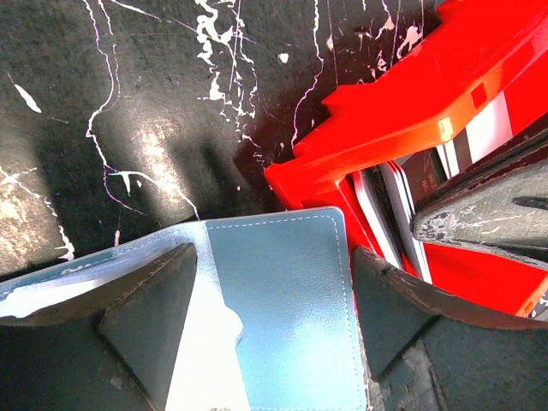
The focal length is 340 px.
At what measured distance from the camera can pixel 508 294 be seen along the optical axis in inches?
6.16

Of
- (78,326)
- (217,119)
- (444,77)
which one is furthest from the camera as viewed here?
(217,119)

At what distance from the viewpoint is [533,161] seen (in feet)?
0.339

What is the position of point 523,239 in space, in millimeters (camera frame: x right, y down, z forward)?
(87, 11, 116)

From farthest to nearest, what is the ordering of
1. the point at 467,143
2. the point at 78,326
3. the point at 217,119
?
the point at 467,143, the point at 217,119, the point at 78,326

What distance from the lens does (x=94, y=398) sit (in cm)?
7.1

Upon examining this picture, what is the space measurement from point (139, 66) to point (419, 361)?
0.440 ft

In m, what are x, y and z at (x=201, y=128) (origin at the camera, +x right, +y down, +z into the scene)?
(-0.032, -0.035, 0.143)

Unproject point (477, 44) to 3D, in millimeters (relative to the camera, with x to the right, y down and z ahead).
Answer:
(77, -63, 126)

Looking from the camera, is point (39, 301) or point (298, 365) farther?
point (298, 365)

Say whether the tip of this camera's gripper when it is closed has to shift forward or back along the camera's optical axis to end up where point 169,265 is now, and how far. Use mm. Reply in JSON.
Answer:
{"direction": "back", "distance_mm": 34}

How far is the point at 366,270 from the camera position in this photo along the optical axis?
12.4 centimetres

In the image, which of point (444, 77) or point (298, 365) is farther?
point (298, 365)

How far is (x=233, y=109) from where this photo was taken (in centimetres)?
14.8

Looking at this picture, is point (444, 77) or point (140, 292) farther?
point (444, 77)

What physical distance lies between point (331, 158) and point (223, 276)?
0.232 feet

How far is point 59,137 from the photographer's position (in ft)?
0.396

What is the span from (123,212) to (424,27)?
7.32 inches

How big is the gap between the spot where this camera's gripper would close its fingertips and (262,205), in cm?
2.7

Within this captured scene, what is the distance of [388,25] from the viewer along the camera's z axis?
174 mm

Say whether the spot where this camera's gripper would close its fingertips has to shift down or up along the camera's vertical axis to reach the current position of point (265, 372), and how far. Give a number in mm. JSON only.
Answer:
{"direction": "down", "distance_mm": 60}

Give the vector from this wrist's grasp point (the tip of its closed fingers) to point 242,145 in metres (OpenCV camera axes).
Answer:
(-0.013, -0.048, 0.005)

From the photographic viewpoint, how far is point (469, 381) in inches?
2.39

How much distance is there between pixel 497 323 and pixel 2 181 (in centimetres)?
15.1

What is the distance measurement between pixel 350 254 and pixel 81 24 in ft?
0.447

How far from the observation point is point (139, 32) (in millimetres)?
124

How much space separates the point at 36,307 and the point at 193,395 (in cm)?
8.5
